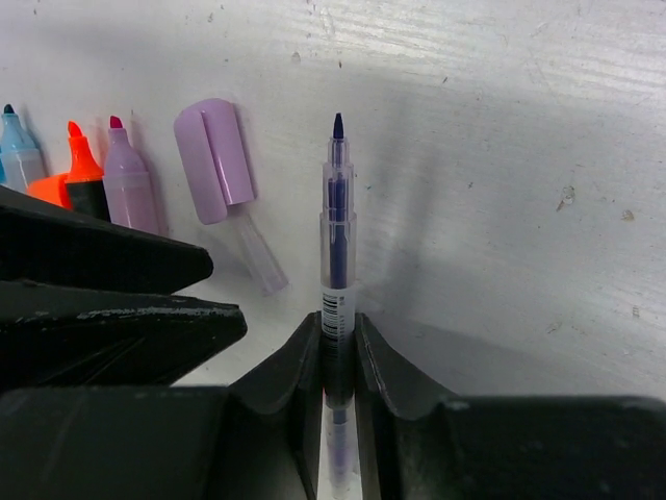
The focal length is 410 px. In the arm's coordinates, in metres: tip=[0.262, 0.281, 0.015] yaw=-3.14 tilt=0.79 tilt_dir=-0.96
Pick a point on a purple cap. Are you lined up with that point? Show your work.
Purple cap: at (206, 130)
Where the gripper would land, going straight down: (343, 302)
Error right in the image ≈ -0.048 m
Error up in the image ≈ 0.062 m
Image right, in the arm's axes = (cos(yaw), sin(yaw)) = (cos(-3.14), sin(-3.14)) = (-1.000, -0.002)
Image up, in the arm's axes = (-sin(yaw), cos(yaw)) = (0.002, -1.000)
Move = error right × image right + error up × image up = -0.048 × (-1.000, -0.002) + 0.062 × (0.002, -1.000) = (0.048, -0.062) m
New position = tip + move = (0.262, 0.281) + (0.048, -0.062) = (0.310, 0.219) m
Distance to move = √(0.048² + (-0.062)²) = 0.078 m
Lined up (within 0.02 m)? 0.078 ≥ 0.02, so no
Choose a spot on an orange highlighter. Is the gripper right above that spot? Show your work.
Orange highlighter: at (84, 184)
Where the gripper would land, going straight down: (343, 302)
Error right in the image ≈ -0.128 m
Error up in the image ≈ 0.039 m
Image right, in the arm's axes = (cos(yaw), sin(yaw)) = (cos(-3.14), sin(-3.14)) = (-1.000, -0.002)
Image up, in the arm's axes = (-sin(yaw), cos(yaw)) = (0.002, -1.000)
Move = error right × image right + error up × image up = -0.128 × (-1.000, -0.002) + 0.039 × (0.002, -1.000) = (0.128, -0.039) m
New position = tip + move = (0.262, 0.281) + (0.128, -0.039) = (0.390, 0.242) m
Distance to move = √(0.128² + (-0.039)²) = 0.134 m
Lined up (within 0.02 m)? 0.134 ≥ 0.02, so no
